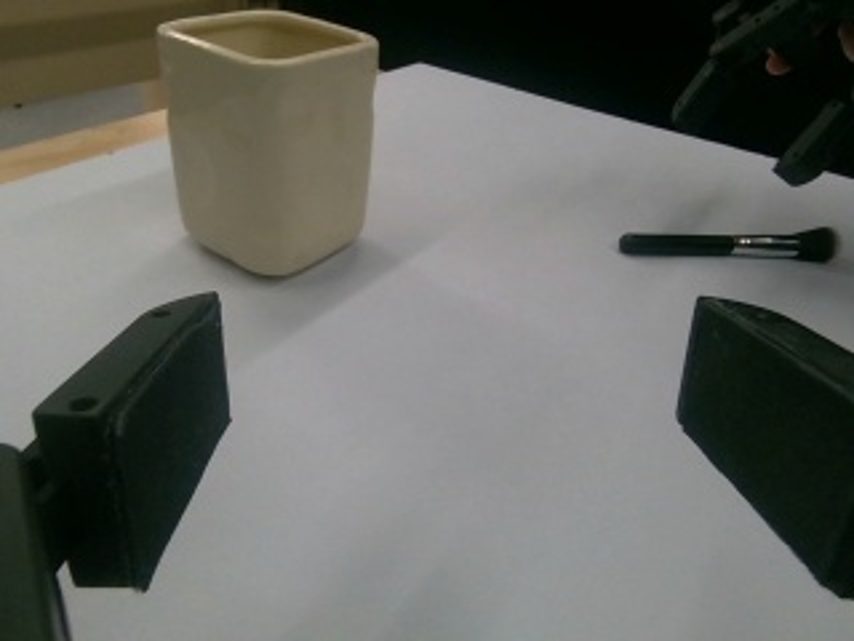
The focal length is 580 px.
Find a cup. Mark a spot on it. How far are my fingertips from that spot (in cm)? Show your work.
Where the fingertips would meet: at (446, 331), depth ≈ 11.2 cm
Cup: at (270, 73), depth ≈ 23.2 cm
Ahead = object depth − fingertip depth = 23.2 − 11.2 = 12.0 cm
Right of the fingertips ≈ -6.0 cm
Down from the fingertips ≈ -10.1 cm
Straight-line distance = √(ahead² + right² + down²) = √(12.0² + (-6.0)² + (-10.1)²) = 16.8 cm
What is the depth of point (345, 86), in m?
0.261
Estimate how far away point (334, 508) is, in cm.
19.7
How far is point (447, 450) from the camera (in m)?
0.222
